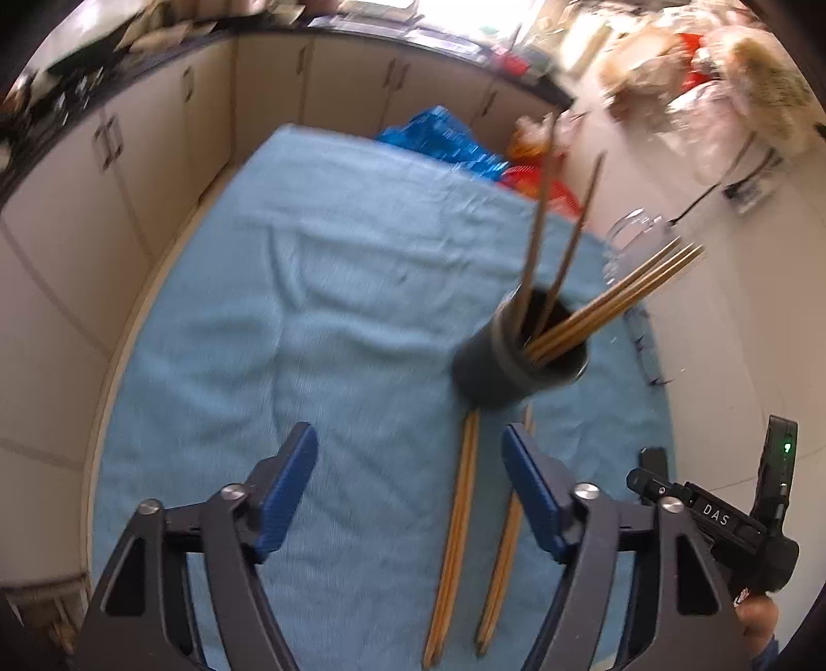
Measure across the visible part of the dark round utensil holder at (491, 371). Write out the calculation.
Real span ≈ 6.6 cm
Edges: (487, 322), (541, 390)
Span in the image = √((541 − 487)² + (390 − 322)²) = 87 px
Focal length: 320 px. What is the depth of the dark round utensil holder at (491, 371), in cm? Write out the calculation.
Distance = focal length × real span ÷ span in the image = 320 × 6.6 ÷ 87 = 24.3 cm
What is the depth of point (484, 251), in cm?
38.8
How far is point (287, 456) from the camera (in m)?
0.094
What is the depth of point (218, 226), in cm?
28.5
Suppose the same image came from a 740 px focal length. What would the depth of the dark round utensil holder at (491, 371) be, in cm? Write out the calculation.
Distance = focal length × real span ÷ span in the image = 740 × 6.6 ÷ 87 = 56.1 cm
